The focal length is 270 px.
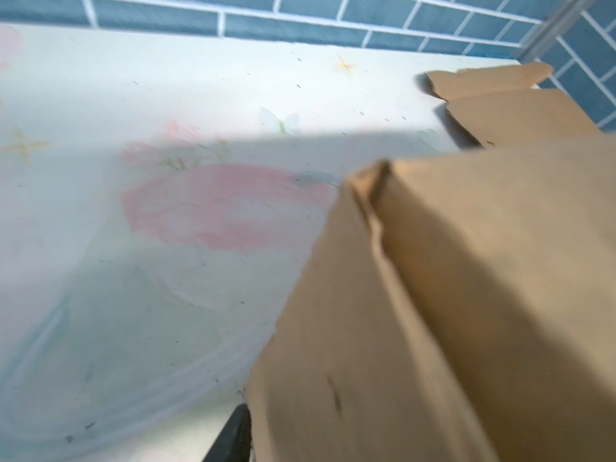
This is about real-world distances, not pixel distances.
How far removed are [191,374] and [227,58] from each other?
0.284 meters

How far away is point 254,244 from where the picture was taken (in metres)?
0.211

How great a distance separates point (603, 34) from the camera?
0.553 meters

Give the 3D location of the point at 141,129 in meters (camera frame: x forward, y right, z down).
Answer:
(0.224, -0.135, -0.075)

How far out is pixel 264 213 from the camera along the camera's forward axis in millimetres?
226

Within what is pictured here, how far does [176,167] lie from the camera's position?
21.9 centimetres

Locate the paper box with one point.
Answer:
(512, 306)

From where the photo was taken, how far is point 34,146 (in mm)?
189

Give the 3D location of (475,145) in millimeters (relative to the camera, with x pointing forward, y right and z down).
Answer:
(391, 227, -106)

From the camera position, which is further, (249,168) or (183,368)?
(249,168)

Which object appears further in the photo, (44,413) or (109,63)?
(109,63)

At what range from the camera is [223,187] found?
0.225 m

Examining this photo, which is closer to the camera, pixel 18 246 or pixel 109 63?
pixel 18 246

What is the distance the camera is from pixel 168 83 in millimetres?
255

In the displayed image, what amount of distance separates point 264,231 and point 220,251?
3.8 centimetres

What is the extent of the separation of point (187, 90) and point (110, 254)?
16.0 cm

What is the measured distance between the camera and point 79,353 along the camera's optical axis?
0.144m

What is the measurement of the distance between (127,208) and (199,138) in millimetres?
83
